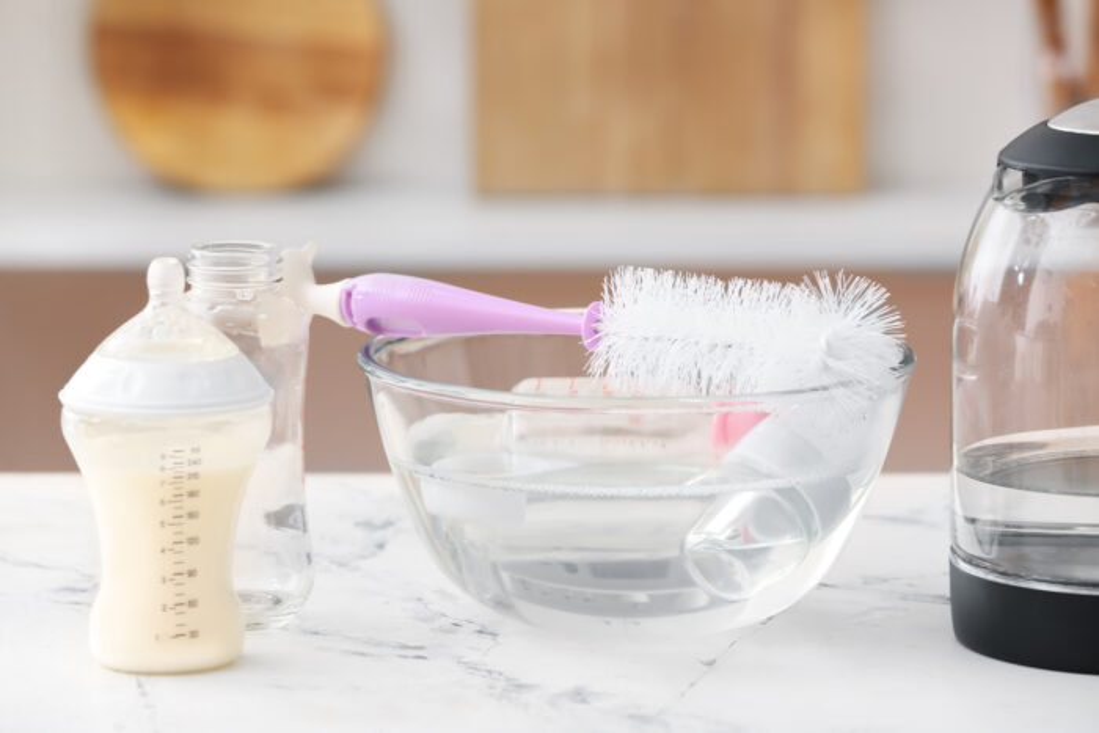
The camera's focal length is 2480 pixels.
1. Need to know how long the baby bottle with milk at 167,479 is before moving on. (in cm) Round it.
17
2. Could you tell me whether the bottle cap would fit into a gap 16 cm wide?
Yes.
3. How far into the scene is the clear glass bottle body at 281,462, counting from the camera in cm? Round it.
111
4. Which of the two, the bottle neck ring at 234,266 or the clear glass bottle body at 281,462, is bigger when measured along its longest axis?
clear glass bottle body
